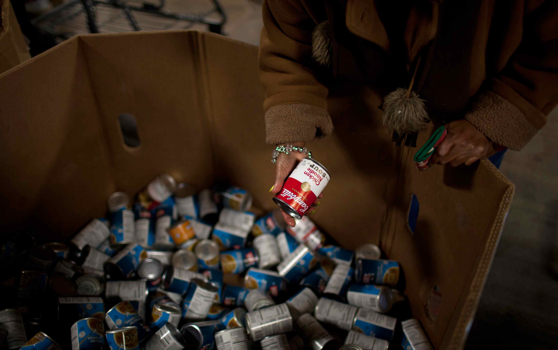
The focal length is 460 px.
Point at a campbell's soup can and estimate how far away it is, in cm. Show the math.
Pixel: (302, 187)
Opposite edges: (285, 211), (320, 163)
Span in pixels = sqrt((320 - 285)**2 + (211 - 163)**2) = 59 px
True span ~ 9.7 cm
Depth = focal length * true span / span in pixels = 460 * 9.7 / 59 = 75.6 cm
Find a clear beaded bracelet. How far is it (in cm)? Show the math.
Pixel: (288, 151)
Opposite edges: (271, 153), (311, 152)
Span in pixels = sqrt((311 - 271)**2 + (153 - 152)**2) = 40 px
True span ~ 7.2 cm
Depth = focal length * true span / span in pixels = 460 * 7.2 / 40 = 82.8 cm
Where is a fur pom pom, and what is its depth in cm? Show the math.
Pixel: (404, 112)
Opposite edges: (384, 97), (424, 126)
Span in pixels = sqrt((424 - 384)**2 + (126 - 97)**2) = 49 px
True span ~ 7.7 cm
Depth = focal length * true span / span in pixels = 460 * 7.7 / 49 = 72.3 cm
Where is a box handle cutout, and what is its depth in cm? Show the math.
Pixel: (412, 214)
Opposite edges: (411, 234), (414, 193)
Span in pixels = sqrt((414 - 411)**2 + (234 - 193)**2) = 41 px
True span ~ 8.7 cm
Depth = focal length * true span / span in pixels = 460 * 8.7 / 41 = 97.6 cm
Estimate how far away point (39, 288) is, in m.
0.863
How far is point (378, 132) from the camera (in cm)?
91.9
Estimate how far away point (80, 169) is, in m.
1.085
